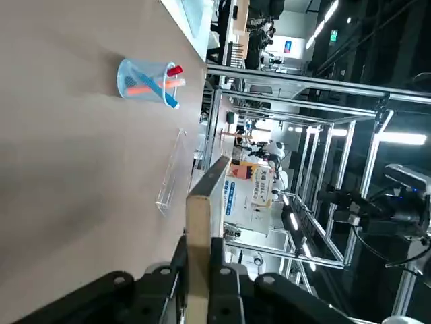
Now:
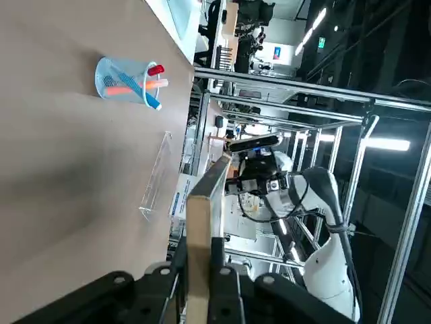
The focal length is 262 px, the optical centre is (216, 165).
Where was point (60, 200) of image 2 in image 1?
[87, 195]
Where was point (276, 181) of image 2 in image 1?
moved
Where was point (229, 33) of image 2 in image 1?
[240, 29]
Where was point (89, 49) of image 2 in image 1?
[112, 52]
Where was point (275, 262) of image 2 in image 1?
[286, 257]
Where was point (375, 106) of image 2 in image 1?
[390, 100]
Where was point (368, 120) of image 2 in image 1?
[382, 115]
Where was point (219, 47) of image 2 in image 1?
[231, 43]
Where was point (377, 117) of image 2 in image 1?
[391, 111]
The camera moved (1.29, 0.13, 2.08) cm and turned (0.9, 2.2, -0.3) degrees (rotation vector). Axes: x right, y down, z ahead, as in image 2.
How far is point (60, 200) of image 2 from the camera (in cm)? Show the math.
In image 1: (87, 195)
Lens distortion: small
Corrected for the turn = (87, 195) rotated by (-0.9, -2.2, 0.3) degrees = (74, 199)
Shift in x = 74 - 60 = 14 px
Pixels from centre = 74 - 216 = -142 px
Depth = (focal length * move right - pixels from centre * move ahead) / shift = (262 * 1.29 - (-142) * 2.08) / 14 = (337.98 - (-295.36)) / 14 = 633.34 / 14 = 45.2 cm
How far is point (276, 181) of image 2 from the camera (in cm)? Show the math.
In image 1: it moved, so can't triangulate
Depth ~ 55.4 cm
